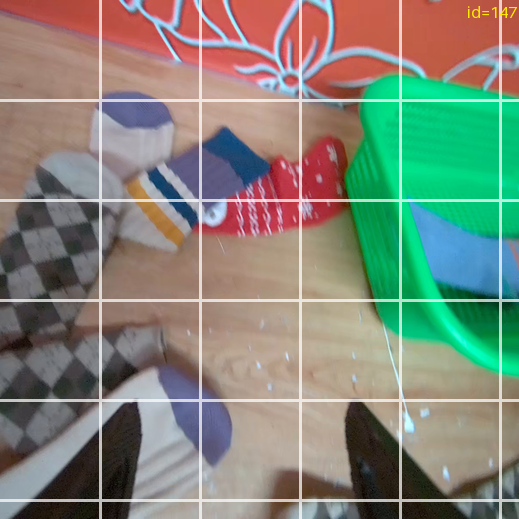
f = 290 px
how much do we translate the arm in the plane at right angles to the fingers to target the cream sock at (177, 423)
4.2 centimetres to the left, then 10.6 centimetres down
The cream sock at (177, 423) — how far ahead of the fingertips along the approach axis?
roughly 7.0 centimetres
